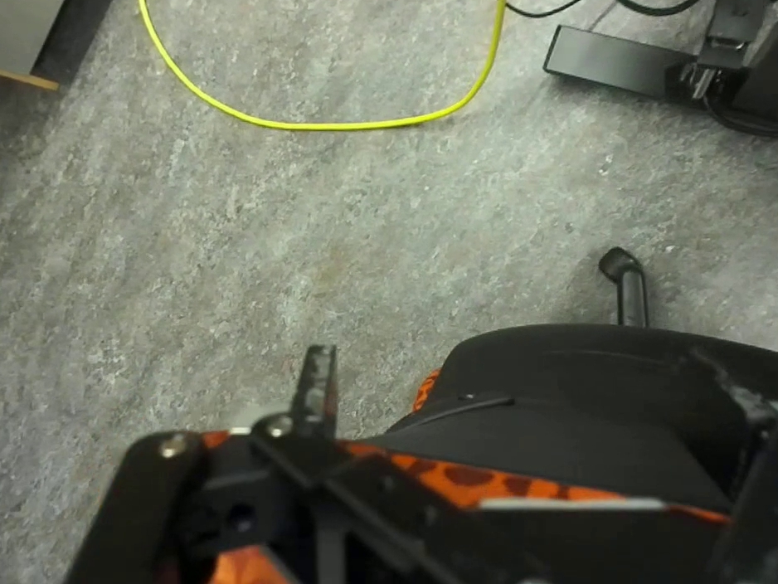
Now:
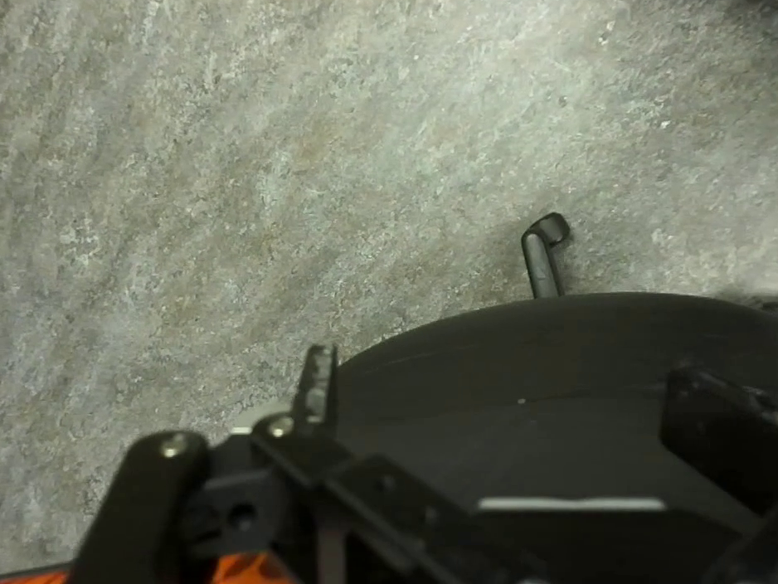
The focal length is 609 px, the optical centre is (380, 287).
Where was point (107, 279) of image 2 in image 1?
[133, 398]
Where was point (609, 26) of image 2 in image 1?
[608, 158]
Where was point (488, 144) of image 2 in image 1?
[500, 268]
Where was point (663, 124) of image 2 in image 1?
[668, 248]
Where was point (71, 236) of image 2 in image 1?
[99, 356]
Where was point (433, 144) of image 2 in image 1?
[446, 268]
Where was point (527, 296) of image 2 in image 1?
hidden
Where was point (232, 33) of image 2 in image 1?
[253, 167]
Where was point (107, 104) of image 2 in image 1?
[135, 232]
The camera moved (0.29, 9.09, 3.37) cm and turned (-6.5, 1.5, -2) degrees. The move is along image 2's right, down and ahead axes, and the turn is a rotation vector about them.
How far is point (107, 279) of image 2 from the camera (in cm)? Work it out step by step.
Same point in image 1: (133, 398)
Lens distortion: small
Without the rotation = (133, 398) rotated by (6.5, -1.5, 2) degrees = (115, 320)
Disparity in y = 320 - 279 = 41 px
Pixels from centre = 320 - 287 = 33 px
Depth = (focal length * move down - pixels from centre * move ahead) / disparity = (609 * 9.09 - 33 * 3.37) / 41 = (5535.81 - 111.21) / 41 = 5424.6 / 41 = 132.3 cm
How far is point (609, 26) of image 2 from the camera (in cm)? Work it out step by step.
Same point in image 1: (608, 158)
Lens distortion: small
Without the rotation = (608, 158) rotated by (6.5, -1.5, 2) degrees = (602, 93)
Disparity in y = 93 - 26 = 67 px
Pixels from centre = 93 - 287 = -194 px
Depth = (focal length * move down - pixels from centre * move ahead) / disparity = (609 * 9.09 - (-194) * 3.37) / 67 = (5535.81 - (-653.78)) / 67 = 6189.59 / 67 = 92.4 cm
